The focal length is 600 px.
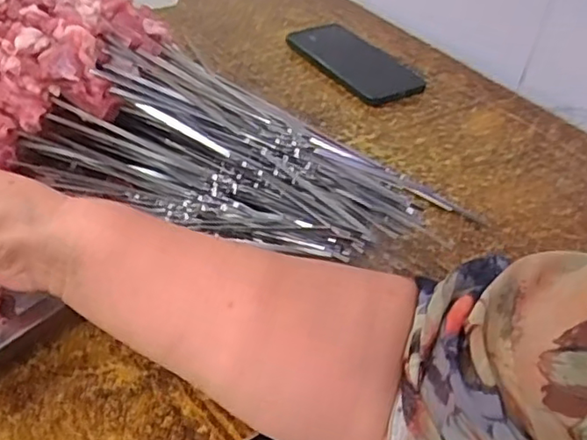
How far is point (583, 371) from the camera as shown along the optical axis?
23.5 cm

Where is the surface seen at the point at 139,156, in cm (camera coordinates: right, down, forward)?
(-10.6, -4.4, 41.5)

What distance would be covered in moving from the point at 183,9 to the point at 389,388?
638 mm

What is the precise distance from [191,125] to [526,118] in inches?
14.69

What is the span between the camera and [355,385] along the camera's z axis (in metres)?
0.297

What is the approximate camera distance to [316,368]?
0.972 feet

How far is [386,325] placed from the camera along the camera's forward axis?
302 millimetres

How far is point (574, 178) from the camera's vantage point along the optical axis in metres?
0.549

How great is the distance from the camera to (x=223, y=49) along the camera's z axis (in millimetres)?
705

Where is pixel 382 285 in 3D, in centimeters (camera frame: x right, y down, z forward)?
(4.7, 3.5, 32.0)

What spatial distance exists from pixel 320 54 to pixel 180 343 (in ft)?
1.524

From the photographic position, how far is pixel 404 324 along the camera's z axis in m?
0.305

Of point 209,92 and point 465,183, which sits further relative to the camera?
point 465,183

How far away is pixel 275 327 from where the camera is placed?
0.295m

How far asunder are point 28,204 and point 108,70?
0.549 ft

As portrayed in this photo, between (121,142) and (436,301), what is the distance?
0.241 meters

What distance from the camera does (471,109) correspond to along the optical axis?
2.072ft

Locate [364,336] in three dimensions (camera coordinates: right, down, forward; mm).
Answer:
(35, 57, 298)

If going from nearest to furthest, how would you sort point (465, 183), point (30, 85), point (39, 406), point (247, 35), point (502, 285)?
point (502, 285), point (39, 406), point (30, 85), point (465, 183), point (247, 35)

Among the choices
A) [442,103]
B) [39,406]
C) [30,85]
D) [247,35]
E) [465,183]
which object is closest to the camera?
[39,406]

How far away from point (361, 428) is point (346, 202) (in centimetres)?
15.6

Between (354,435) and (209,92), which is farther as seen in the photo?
(209,92)

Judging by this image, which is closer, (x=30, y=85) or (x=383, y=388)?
(x=383, y=388)
